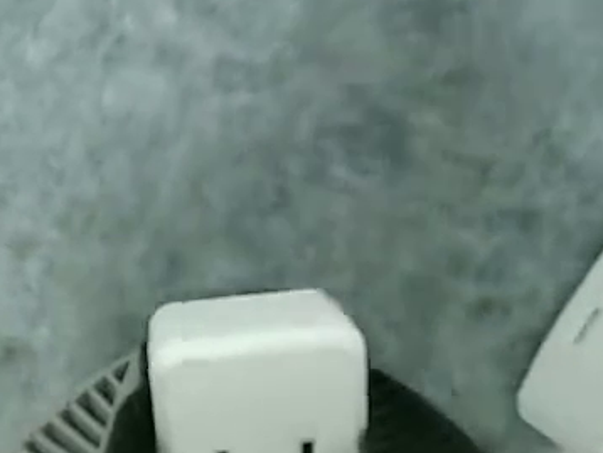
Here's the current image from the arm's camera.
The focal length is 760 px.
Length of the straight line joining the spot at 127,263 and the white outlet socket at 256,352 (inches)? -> 1.3
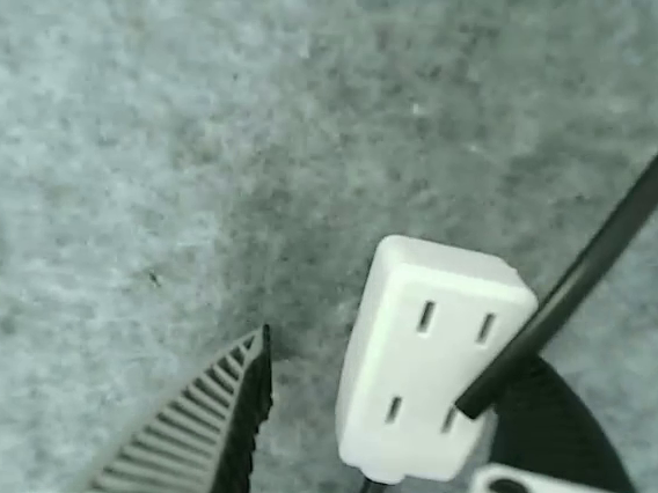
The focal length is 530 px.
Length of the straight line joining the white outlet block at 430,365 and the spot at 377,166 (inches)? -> 1.5
